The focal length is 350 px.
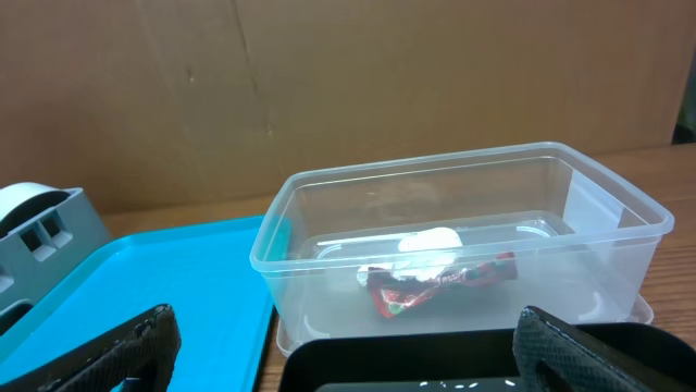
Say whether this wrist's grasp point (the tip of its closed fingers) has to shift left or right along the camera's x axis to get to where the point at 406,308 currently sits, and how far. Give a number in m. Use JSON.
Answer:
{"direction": "right", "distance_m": 0.049}

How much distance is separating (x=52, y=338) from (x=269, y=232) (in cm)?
28.7

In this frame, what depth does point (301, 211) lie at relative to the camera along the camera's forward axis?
0.431 meters

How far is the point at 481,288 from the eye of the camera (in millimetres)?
269

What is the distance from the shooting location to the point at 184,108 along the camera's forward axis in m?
0.590

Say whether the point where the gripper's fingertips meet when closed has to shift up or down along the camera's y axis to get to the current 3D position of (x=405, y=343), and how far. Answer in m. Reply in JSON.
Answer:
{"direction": "down", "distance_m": 0.074}

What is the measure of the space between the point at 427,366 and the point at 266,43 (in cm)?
48.5

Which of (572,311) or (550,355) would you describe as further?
(572,311)

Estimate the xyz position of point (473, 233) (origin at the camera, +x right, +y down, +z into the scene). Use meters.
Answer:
(0.157, 0.047, 0.429)

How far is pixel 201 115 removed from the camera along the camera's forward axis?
0.594m

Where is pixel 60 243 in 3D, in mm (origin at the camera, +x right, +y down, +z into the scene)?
(-385, 66, 473)

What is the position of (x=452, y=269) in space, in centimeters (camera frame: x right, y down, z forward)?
(8.0, 5.5, 26.0)

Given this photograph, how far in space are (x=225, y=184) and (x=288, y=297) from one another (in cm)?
42.1

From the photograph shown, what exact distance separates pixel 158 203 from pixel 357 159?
1.300 ft

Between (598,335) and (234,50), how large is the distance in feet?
1.835

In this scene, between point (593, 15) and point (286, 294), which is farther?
point (593, 15)

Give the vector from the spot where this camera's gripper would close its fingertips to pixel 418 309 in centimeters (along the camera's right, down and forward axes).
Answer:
(5.8, 5.7, 18.5)

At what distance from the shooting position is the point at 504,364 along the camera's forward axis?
9.98 inches

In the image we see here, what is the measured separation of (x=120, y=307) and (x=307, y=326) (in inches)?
10.03

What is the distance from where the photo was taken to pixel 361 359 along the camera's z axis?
0.269m

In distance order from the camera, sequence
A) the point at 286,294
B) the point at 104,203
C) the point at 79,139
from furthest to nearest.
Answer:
the point at 104,203
the point at 79,139
the point at 286,294

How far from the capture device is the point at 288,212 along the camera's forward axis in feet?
1.249

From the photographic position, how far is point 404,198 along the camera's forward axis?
433mm

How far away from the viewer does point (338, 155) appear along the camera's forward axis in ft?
2.011

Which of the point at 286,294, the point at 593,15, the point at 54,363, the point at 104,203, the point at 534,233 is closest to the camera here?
the point at 54,363

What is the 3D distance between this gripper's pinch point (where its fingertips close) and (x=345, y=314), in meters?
0.208
